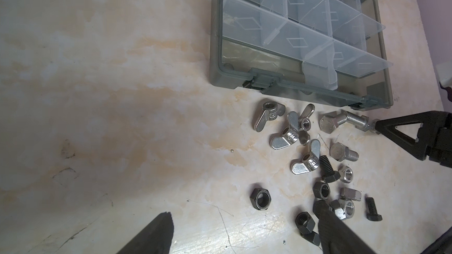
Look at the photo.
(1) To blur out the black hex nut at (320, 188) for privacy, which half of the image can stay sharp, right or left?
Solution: left
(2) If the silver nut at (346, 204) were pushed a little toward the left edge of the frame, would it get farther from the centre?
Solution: no
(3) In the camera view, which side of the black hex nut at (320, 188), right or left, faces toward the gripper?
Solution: left
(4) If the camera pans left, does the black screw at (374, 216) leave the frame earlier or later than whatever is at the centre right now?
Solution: earlier
